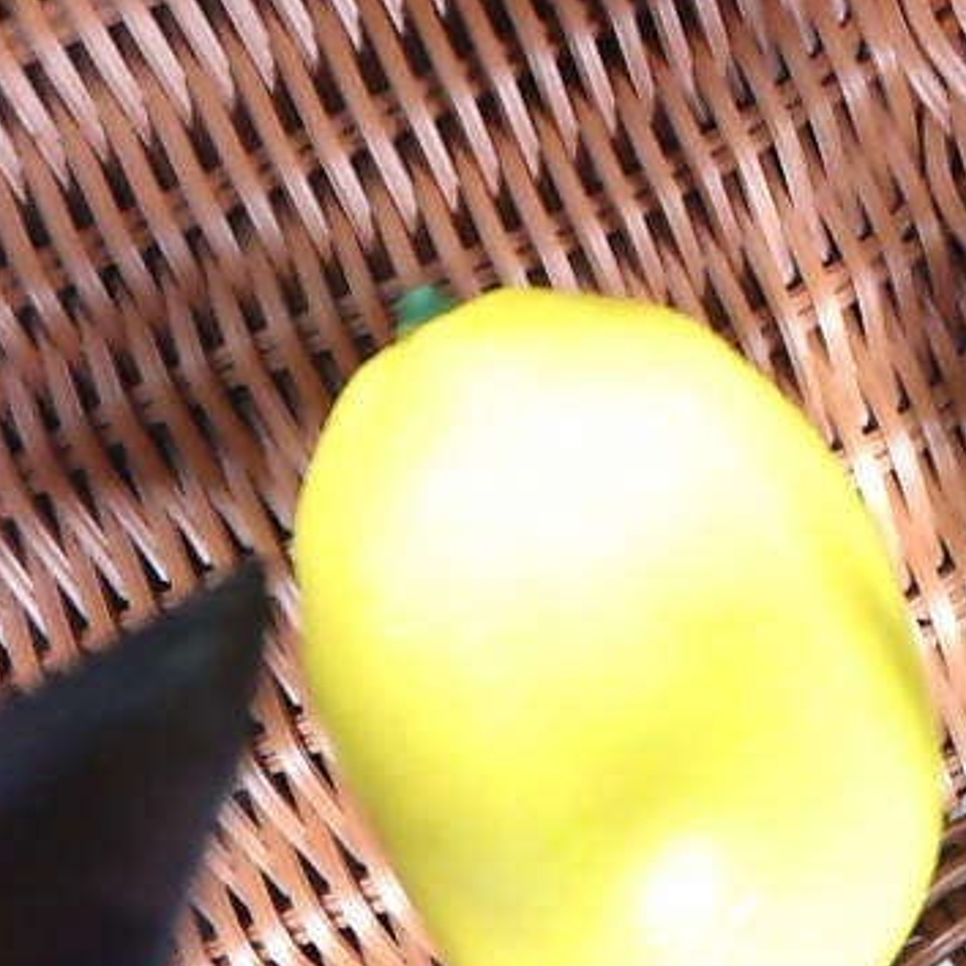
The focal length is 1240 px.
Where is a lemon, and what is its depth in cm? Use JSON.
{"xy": [609, 650], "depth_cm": 9.3}
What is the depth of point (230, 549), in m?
0.16
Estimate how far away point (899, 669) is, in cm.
9.9
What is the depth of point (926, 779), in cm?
10.0
